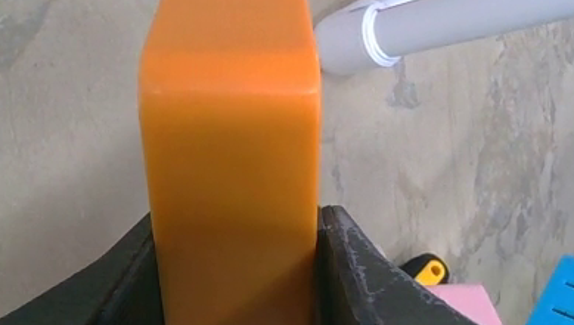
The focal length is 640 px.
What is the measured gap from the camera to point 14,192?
244 mm

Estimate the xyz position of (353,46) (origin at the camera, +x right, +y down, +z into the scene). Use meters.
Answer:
(0.034, -0.059, 0.319)

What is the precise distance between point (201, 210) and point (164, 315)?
26 millimetres

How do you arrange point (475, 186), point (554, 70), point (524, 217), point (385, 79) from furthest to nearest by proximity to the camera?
point (554, 70) > point (524, 217) > point (475, 186) > point (385, 79)

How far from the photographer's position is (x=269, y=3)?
0.121m

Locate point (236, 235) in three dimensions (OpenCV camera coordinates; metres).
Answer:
(-0.009, 0.013, 0.116)

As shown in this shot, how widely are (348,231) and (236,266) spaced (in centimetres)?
2.4

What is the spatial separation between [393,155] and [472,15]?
5.55 inches

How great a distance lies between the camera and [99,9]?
10.56 inches

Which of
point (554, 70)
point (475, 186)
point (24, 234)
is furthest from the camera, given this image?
point (554, 70)

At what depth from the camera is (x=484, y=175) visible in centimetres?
46.8

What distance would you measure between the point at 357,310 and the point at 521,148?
1.487 feet

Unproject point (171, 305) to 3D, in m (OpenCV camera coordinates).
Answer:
(-0.023, 0.028, 0.126)

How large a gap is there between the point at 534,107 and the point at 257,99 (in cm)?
47.6

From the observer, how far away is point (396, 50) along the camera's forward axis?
311mm

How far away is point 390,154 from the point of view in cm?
39.5

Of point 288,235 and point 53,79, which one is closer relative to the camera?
point 288,235

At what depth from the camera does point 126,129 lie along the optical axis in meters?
0.276

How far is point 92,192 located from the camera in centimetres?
26.5

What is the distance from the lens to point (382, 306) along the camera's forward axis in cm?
9.2

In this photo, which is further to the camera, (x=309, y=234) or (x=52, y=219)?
(x=52, y=219)

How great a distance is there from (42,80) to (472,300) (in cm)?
18.0
